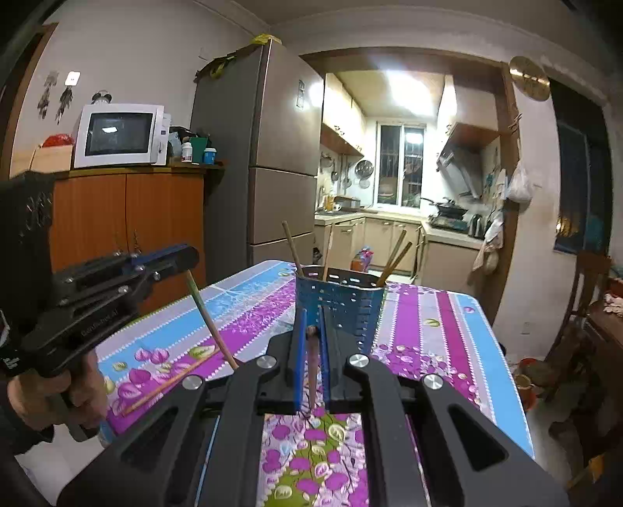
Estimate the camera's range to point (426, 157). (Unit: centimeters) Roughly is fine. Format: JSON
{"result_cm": 313}

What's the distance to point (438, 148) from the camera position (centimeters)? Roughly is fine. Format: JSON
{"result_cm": 244}

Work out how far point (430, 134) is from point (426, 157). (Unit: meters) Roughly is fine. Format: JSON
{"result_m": 0.38}

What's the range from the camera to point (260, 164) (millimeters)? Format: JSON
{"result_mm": 982}

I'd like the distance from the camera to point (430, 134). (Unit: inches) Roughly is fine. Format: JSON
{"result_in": 117}

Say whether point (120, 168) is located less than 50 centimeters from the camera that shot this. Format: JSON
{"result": false}

